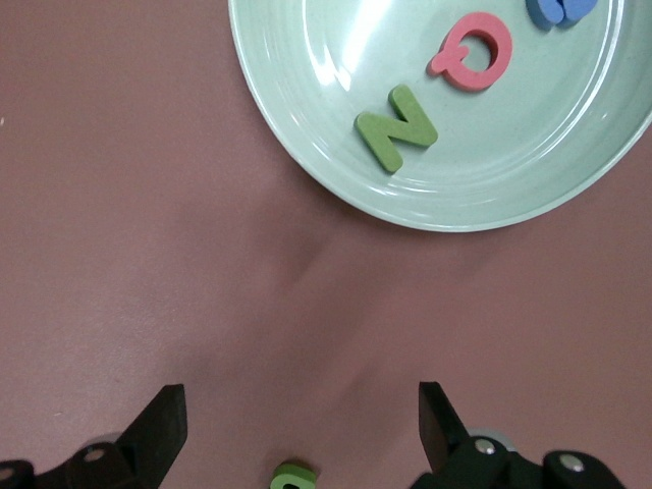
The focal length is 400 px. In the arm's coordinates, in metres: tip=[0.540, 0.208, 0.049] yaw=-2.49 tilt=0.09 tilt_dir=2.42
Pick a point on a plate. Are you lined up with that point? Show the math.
Plate: pixel (524, 143)
Where the gripper would land: (305, 334)
Gap right in the image ≈ 0.111 m
Gap up in the image ≈ 0.101 m
Image right, in the arm's axes = (cos(yaw), sin(yaw)) = (cos(-2.49), sin(-2.49)) = (-0.795, -0.606)
Image up, in the arm's axes = (-sin(yaw), cos(yaw)) = (0.606, -0.795)
Move = gap right × image right + gap up × image up = 0.111 × (-0.795, -0.606) + 0.101 × (0.606, -0.795) = (-0.027, -0.148) m
New position = tip + move = (0.540, 0.208) + (-0.027, -0.148) = (0.513, 0.060) m
Distance to move = √((-0.027)² + (-0.148)²) = 0.150 m
Lined up (within 0.02 m)? 0.150 ≥ 0.02, so no
